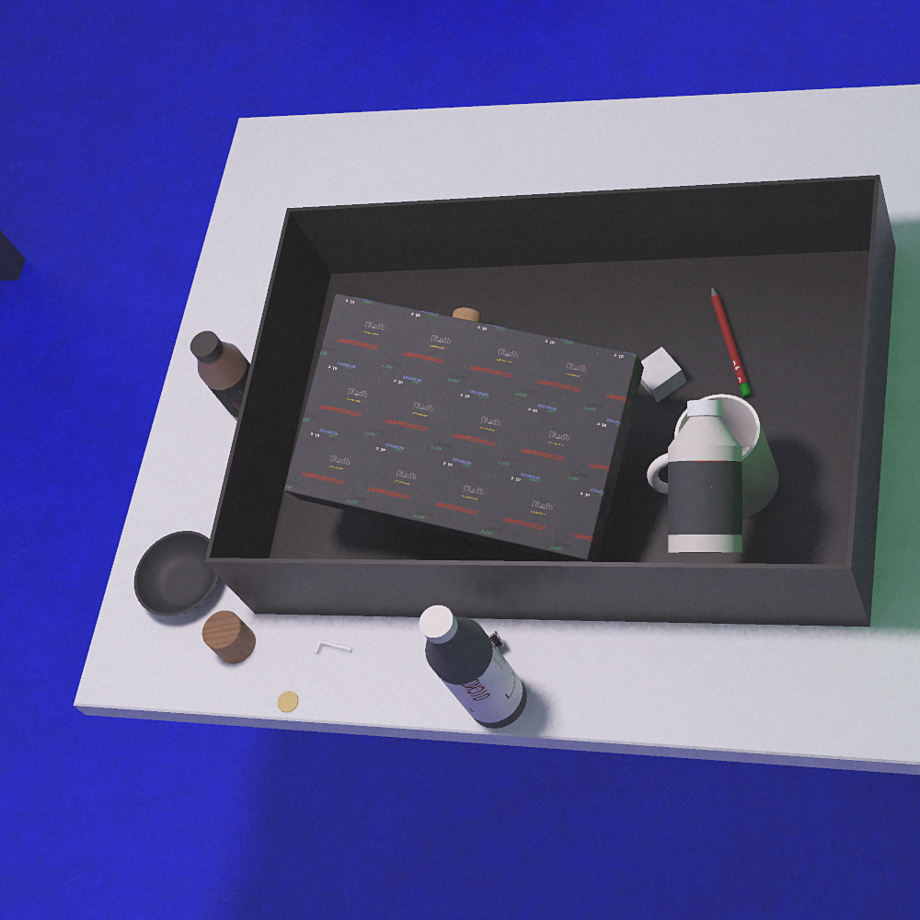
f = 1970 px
How far is the hex key near (331, 645) located from pixel (721, 51)? A rough figure will do. Spell it out.
One hundred thirty-five centimetres
What is the true 3D distance from the box near (465, 428) to the block near (661, 374)? A rough figure will do. Spell it out.
Twenty-one centimetres
please estimate depth for pixel (72, 420)
A rough figure will do. Spell it out.
Two hundred ninety-three centimetres
Please estimate how far the bottle near (472, 668) lies from pixel (732, 577). A rough figure will do. Spell it out.
Twenty-four centimetres
Please report the distance between the lens and the hex key near (331, 645). A rough figure will do. Spell it out.
One hundred ninety centimetres
